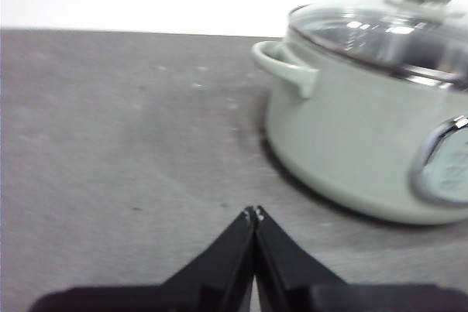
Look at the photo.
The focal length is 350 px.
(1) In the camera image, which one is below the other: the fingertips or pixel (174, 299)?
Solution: pixel (174, 299)
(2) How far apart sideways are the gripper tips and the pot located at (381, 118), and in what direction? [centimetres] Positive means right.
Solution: 9.2
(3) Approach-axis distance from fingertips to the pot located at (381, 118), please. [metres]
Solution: 0.130
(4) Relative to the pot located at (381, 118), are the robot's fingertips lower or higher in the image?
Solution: lower
